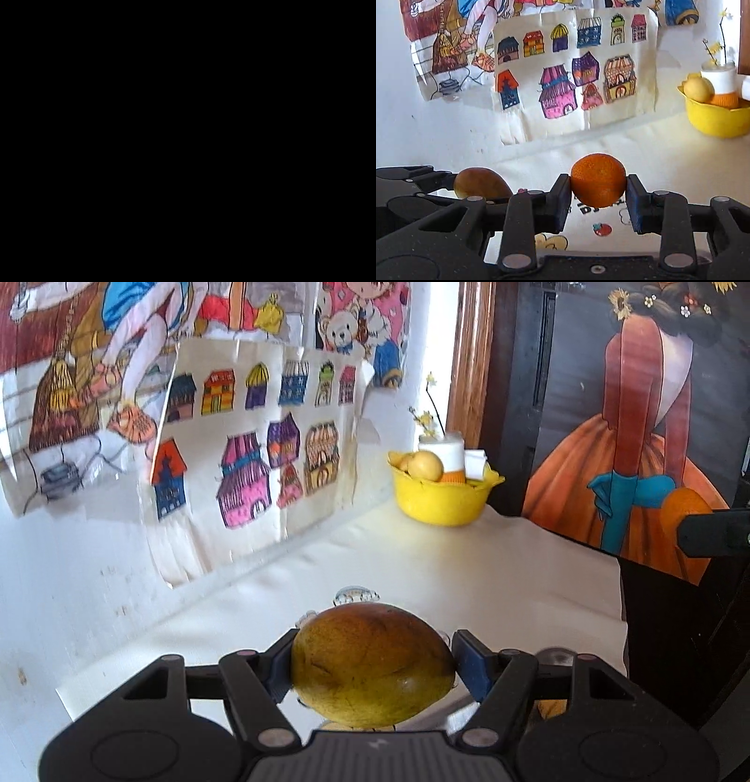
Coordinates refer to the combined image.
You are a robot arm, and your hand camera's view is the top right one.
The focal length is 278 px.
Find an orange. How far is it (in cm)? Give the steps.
Pixel: (598, 180)
Edge pixels: (588, 154), (608, 206)
Size in the image = √((608 - 588)² + (206 - 154)²) = 56 px
True size ≈ 2.9 cm
Distance = focal length · true size / size in the image = 278 · 2.9 / 56 = 14.4 cm
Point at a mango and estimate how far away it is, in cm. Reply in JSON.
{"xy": [479, 183], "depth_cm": 24.5}
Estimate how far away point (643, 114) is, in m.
0.661
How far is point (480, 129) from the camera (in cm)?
53.2
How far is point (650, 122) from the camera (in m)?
0.673
